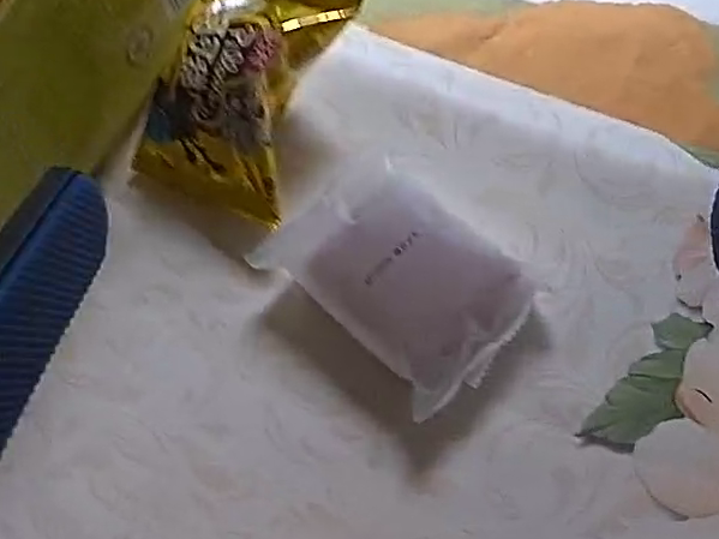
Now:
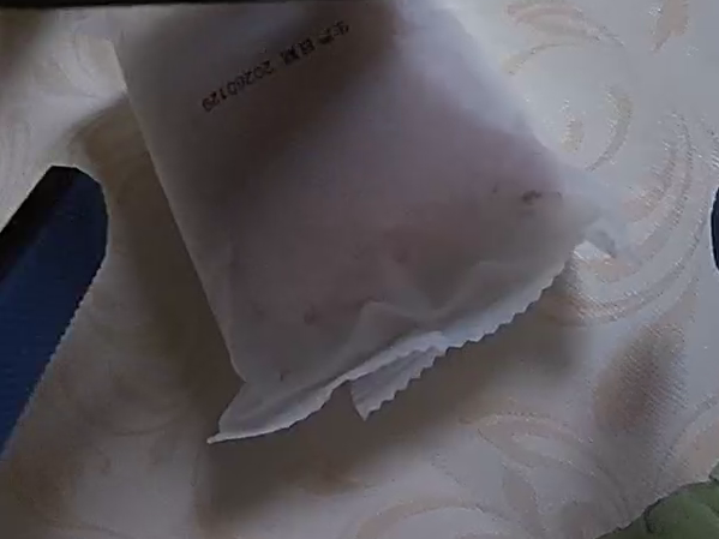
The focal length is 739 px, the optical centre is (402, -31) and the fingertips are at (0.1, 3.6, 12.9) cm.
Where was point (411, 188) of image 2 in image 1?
[467, 285]
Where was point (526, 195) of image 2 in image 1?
[509, 277]
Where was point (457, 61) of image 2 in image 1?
[465, 232]
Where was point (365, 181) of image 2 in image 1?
[445, 288]
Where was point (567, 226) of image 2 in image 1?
[528, 286]
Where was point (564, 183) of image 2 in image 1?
[522, 268]
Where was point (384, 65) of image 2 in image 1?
[436, 242]
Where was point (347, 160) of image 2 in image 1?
[436, 284]
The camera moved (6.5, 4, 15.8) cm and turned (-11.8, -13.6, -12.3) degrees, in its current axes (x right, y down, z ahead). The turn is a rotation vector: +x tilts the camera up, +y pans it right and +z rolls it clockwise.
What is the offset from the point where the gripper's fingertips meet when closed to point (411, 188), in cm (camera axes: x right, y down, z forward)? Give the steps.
Match in image 1: (467, 285)
Lens distortion: significant, but it mostly cancels in the depth
Corrected for the turn = (467, 285) rotated by (11.8, 13.6, 12.3) degrees = (587, 151)
Shift in x = 587 - 411 = 176 px
Pixels from centre = 587 - 402 = 185 px
Depth = (focal length · move right - pixels from centre · move ahead) / shift = (739 · 6.5 - 185 · 15.8) / 176 = (4803.5 - 2923) / 176 = 1880.5 / 176 = 10.7 cm
Right of the camera = (x - centre x) · depth / focal length = (411 - 402) · 10.7 / 739 = 0.1 cm
Down from the camera = (y - centre y) · depth / focal length = (188 - (-31)) · 10.7 / 739 = 3.2 cm
Offset = (right, down, depth) - fingertips = (0.1, 3.2, 10.7) - (0.1, 3.6, 12.9) = (0.0, -0.4, -2.2) cm
Would the fingertips close on that exact spot? yes
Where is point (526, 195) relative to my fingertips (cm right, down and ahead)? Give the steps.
Match in image 1: (509, 277)
Lens distortion: significant, but it mostly cancels in the depth
Corrected for the turn = (509, 277) rotated by (11.8, 13.6, 12.3) degrees = (630, 156)
Shift in x = 630 - 526 = 104 px
Pixels from centre = 630 - 402 = 228 px
Depth = (focal length · move right - pixels from centre · move ahead) / shift = (739 · 6.5 - 228 · 15.8) / 104 = (4803.5 - 3602.4) / 104 = 1201.1 / 104 = 11.5 cm
Right of the camera ≈ 2.0 cm
Down from the camera ≈ 3.7 cm
Offset = (right, down, depth) - fingertips = (2.0, 3.7, 11.5) - (0.1, 3.6, 12.9) = (1.9, 0.1, -1.4) cm
Would the fingertips close on that exact spot? yes
